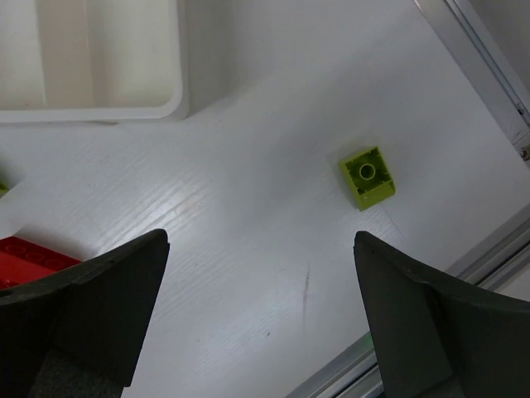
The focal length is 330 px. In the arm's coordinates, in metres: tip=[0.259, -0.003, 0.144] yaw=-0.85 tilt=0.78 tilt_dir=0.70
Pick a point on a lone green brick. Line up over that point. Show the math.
Lone green brick: pixel (368, 177)
Where the gripper would land: (264, 204)
Error right in the picture ≈ 0.086 m
Error up in the picture ≈ 0.024 m
Picture right, in the arm's axes = (cos(yaw), sin(yaw)) = (cos(-0.85), sin(-0.85)) = (0.660, -0.751)
Picture up, in the arm's axes = (-sin(yaw), cos(yaw)) = (0.751, 0.660)
Move = error right × picture right + error up × picture up = 0.086 × (0.660, -0.751) + 0.024 × (0.751, 0.660) = (0.075, -0.049) m
New position = tip + move = (0.259, -0.003) + (0.075, -0.049) = (0.334, -0.052) m
Length of the move = √(0.075² + (-0.049)²) = 0.090 m
Lined up already (within 0.02 m)? 0.090 ≥ 0.02, so no
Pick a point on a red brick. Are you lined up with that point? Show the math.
Red brick: pixel (25, 253)
Where the gripper would land: (264, 204)
Error right in the picture ≈ -0.190 m
Error up in the picture ≈ -0.037 m
Picture right, in the arm's axes = (cos(yaw), sin(yaw)) = (cos(-0.85), sin(-0.85)) = (0.660, -0.751)
Picture up, in the arm's axes = (-sin(yaw), cos(yaw)) = (0.751, 0.660)
Move = error right × picture right + error up × picture up = -0.190 × (0.660, -0.751) + (-0.037) × (0.751, 0.660) = (-0.153, 0.118) m
New position = tip + move = (0.259, -0.003) + (-0.153, 0.118) = (0.106, 0.115) m
Length of the move = √((-0.153)² + 0.118²) = 0.193 m
Lined up (within 0.02 m)? 0.193 ≥ 0.02, so no
